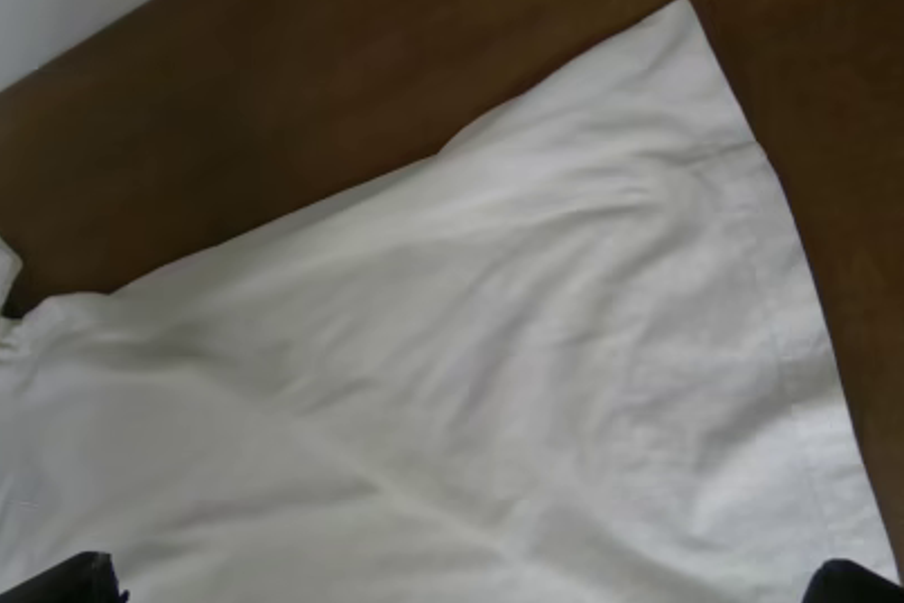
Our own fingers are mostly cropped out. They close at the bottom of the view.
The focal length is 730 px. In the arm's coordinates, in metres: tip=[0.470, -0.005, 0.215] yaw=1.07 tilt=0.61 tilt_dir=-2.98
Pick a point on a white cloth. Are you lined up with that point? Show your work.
White cloth: pixel (436, 438)
Going straight down, the gripper lands at: (676, 433)
Offset right in the picture: about -0.109 m
Offset up in the picture: about -0.007 m
Picture right, in the arm's axes = (cos(yaw), sin(yaw)) = (cos(1.07), sin(1.07)) = (0.480, 0.877)
Picture up, in the arm's axes = (-sin(yaw), cos(yaw)) = (-0.877, 0.480)
Move = offset right * picture right + offset up * picture up = -0.109 * (0.480, 0.877) + (-0.007) * (-0.877, 0.480) = (-0.046, -0.099) m
New position = tip + move = (0.470, -0.005) + (-0.046, -0.099) = (0.424, -0.104) m
Length of the move = sqrt((-0.046)^2 + (-0.099)^2) = 0.109 m
Lined up (within 0.02 m)? 0.109 >= 0.02, so no
